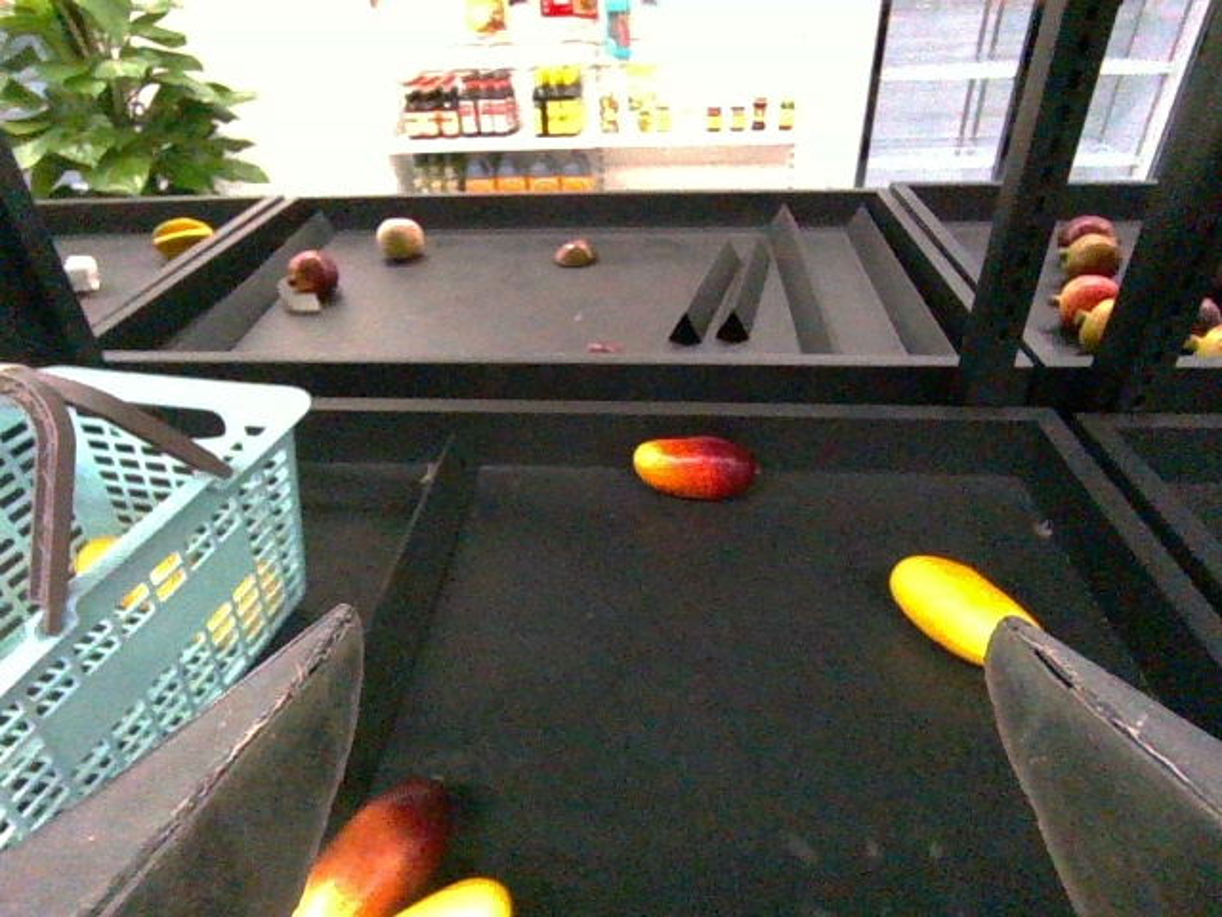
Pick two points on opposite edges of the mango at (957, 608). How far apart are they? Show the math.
True span ~ 6.4 cm
Endpoints: (934, 639), (982, 576)
Span in the image = sqrt((982 - 934)**2 + (639 - 576)**2) = 79 px
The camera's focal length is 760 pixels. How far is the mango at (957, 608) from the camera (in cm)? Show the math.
Depth = focal length * true span / span in the image = 760 * 6.4 / 79 = 61.6 cm
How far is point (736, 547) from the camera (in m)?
0.73
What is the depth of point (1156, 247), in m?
0.72
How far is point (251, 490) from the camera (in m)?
0.55
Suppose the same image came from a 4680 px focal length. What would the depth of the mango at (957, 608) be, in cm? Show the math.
Depth = focal length * true span / span in the image = 4680 * 6.4 / 79 = 379.1 cm
